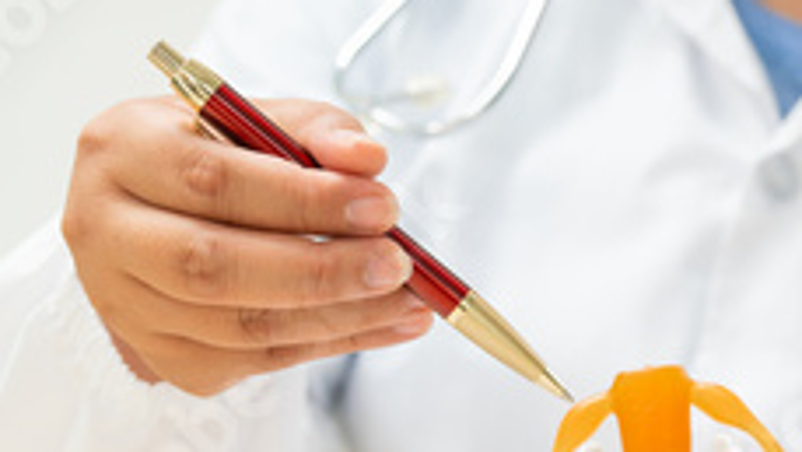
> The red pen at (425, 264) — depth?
72.9cm
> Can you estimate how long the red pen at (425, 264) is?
13.8cm
